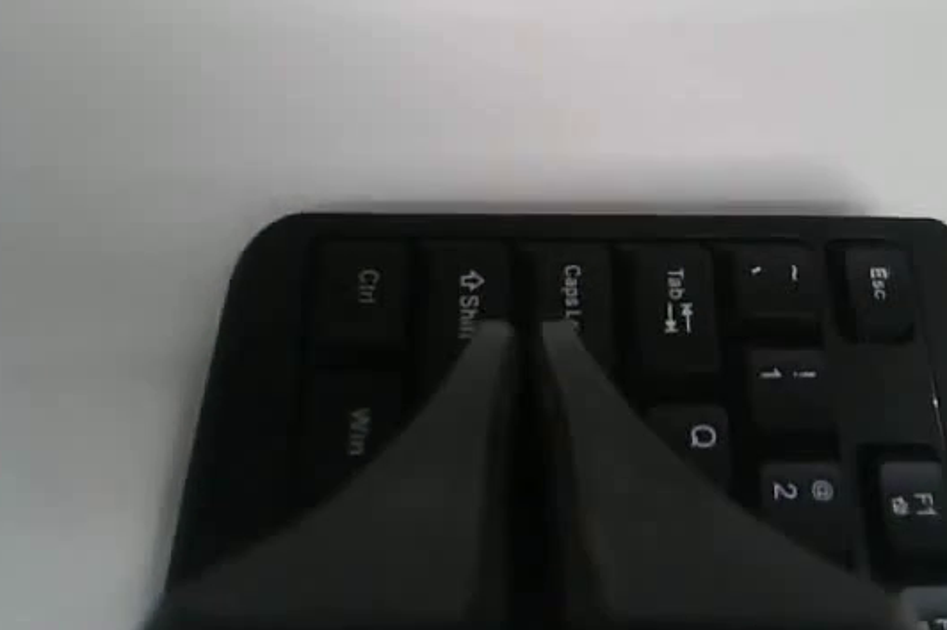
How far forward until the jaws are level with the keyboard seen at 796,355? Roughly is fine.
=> About 4cm.
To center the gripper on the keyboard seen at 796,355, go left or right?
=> Right.
